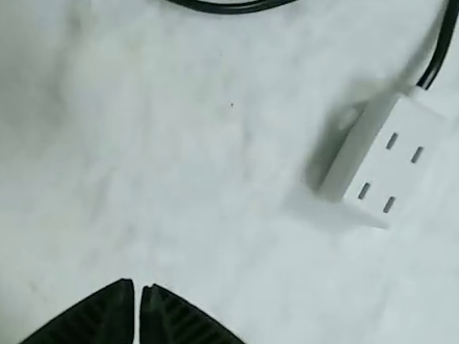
**Question:** How far does the plug near <379, 166> extend at its longest? I need it in millimetres.
**Answer:** 59 millimetres or so.

**Question:** How broad is the plug near <379, 166>? I need it in millimetres.
**Answer:** Roughly 33 millimetres.

**Question:** What's the z-distance of the plug near <379, 166> from the camera? I need it in millimetres.
**Answer:** Maybe 185 millimetres.

